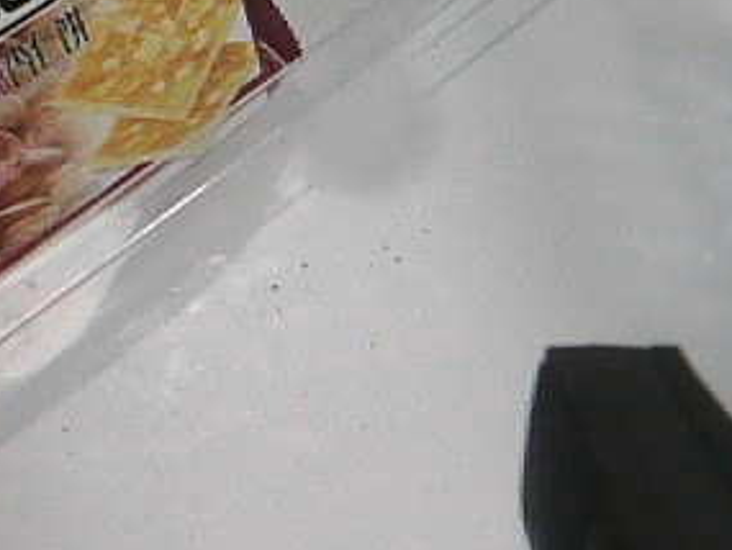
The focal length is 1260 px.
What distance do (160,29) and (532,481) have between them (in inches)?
11.26

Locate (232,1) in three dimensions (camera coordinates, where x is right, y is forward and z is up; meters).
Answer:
(-0.042, 0.387, 0.086)

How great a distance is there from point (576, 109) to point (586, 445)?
1.163ft

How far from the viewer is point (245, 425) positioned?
381 millimetres

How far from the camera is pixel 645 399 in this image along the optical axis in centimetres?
10.5

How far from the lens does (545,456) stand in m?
0.11

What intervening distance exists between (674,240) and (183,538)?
0.596 feet

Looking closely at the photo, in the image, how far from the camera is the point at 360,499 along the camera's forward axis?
1.217 ft

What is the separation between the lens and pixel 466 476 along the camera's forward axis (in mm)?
376

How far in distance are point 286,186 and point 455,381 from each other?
87mm

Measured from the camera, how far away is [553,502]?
0.348 ft

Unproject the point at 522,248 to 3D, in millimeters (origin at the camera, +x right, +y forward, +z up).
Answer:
(50, 414, 9)

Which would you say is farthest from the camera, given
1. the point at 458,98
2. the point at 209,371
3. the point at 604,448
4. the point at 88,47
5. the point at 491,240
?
the point at 458,98

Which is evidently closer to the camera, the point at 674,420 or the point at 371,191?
the point at 674,420

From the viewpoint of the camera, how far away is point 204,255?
1.337 ft

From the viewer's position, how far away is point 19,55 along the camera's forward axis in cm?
34.2

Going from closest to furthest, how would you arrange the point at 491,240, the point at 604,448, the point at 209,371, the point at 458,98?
the point at 604,448 → the point at 209,371 → the point at 491,240 → the point at 458,98

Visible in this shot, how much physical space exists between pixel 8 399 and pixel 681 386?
306 mm

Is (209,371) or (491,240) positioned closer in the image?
(209,371)

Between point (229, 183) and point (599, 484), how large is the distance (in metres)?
0.33

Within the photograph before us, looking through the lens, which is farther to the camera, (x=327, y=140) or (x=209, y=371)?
(x=327, y=140)

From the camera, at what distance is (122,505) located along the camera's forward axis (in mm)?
367

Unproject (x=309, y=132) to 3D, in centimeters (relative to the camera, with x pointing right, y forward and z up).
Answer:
(-1.9, 43.3, 4.9)
